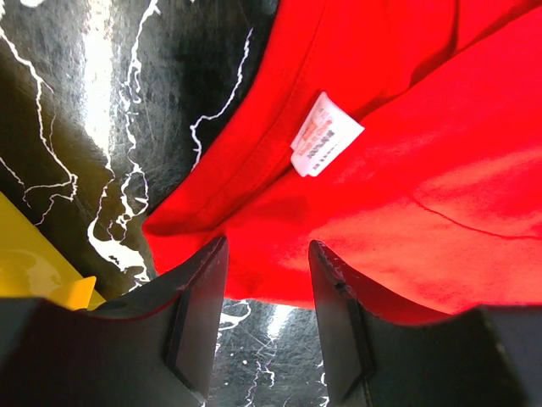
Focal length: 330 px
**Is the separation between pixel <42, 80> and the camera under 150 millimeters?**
Yes.

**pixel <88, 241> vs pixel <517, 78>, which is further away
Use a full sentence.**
Of pixel <88, 241> and pixel <517, 78>, the camera is farther from pixel <88, 241>.

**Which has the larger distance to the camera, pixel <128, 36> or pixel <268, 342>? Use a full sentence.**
Comparing pixel <268, 342> and pixel <128, 36>, the more distant object is pixel <268, 342>.

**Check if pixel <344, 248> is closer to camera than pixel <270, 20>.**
No.

